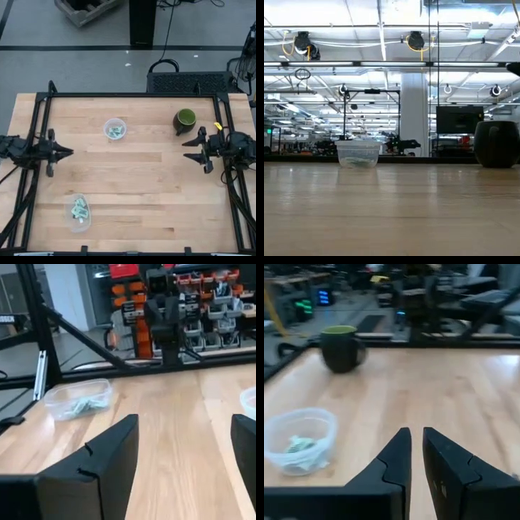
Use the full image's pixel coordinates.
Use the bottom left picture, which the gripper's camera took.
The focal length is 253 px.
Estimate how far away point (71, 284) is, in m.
4.799
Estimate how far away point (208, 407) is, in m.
0.501
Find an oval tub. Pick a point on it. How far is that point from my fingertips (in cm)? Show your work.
Where the fingertips would meet: at (184, 423), depth ≈ 10.9 cm
Oval tub: at (78, 398), depth ≈ 53.5 cm
Ahead = object depth - fingertip depth = 53.5 - 10.9 = 42.6 cm
Right of the fingertips ≈ -18.2 cm
Down from the fingertips ≈ 2.0 cm
Straight-line distance = √(ahead² + right² + down²) = √(42.6² + (-18.2)² + 2.0²) = 46.4 cm
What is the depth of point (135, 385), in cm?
66.1
